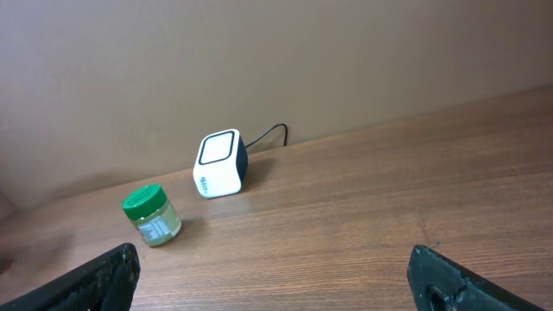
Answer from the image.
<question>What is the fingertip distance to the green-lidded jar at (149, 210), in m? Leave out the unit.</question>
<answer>0.387</answer>
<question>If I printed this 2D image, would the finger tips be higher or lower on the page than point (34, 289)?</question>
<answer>higher</answer>
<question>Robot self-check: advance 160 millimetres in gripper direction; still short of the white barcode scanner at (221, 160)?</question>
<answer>yes</answer>
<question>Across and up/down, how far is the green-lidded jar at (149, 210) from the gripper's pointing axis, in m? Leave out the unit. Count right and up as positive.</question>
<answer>-0.193, -0.184</answer>
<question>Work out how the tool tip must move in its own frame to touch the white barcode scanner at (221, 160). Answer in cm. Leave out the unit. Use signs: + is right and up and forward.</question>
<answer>-10.0, -15.5, 39.7</answer>
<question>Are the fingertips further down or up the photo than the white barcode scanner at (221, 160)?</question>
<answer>down</answer>
